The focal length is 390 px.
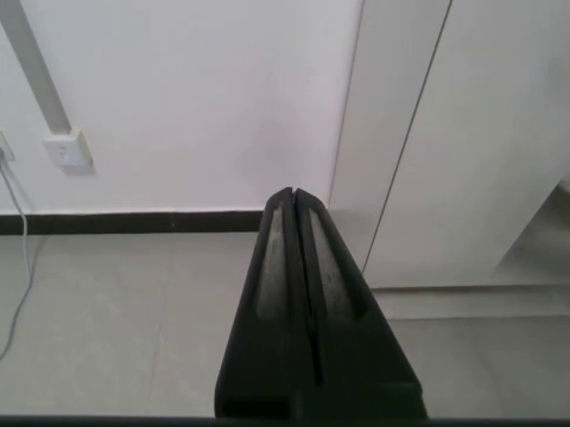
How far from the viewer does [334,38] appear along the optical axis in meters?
0.72

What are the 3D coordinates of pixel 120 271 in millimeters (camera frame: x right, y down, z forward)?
(-412, 143, 925)

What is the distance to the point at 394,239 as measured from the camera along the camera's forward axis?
0.68 meters

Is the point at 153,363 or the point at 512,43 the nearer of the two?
the point at 512,43

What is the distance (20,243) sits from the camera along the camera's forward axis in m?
0.95

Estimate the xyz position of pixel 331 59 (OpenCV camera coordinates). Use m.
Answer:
(0.087, -0.295, 0.747)

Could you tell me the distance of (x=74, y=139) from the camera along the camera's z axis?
0.77 metres

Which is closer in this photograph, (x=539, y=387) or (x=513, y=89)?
(x=513, y=89)

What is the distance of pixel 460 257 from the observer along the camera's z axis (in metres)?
0.75

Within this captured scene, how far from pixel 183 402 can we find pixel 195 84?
2.076 ft

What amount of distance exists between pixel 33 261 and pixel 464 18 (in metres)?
1.02

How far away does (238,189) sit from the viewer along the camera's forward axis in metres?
0.95

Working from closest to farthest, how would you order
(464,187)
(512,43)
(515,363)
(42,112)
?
(512,43)
(464,187)
(42,112)
(515,363)

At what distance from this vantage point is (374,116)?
636 mm

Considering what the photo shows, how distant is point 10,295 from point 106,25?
2.153ft

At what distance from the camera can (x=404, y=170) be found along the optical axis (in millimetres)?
568

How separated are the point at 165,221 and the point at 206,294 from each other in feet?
0.73

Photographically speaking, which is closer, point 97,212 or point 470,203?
point 470,203

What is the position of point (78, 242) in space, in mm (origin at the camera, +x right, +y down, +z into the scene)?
(-542, 76, 967)

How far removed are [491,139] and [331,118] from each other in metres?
0.35

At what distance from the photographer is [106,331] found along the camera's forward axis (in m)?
0.82

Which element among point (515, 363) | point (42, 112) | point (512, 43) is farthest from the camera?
point (515, 363)

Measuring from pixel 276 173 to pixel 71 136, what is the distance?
1.482ft
